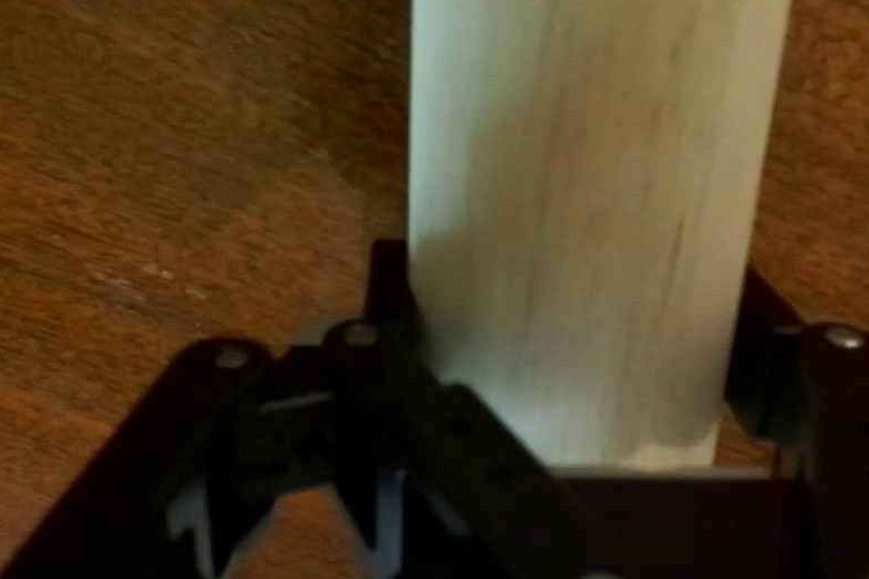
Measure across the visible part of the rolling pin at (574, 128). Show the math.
True size ≈ 5.5 cm
Edge pixels: (411, 124), (766, 133)
Apparent size = √((766 − 411)² + (133 − 124)²) = 355 px
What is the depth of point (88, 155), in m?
0.20
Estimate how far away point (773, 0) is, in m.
0.12
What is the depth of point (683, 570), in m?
0.08
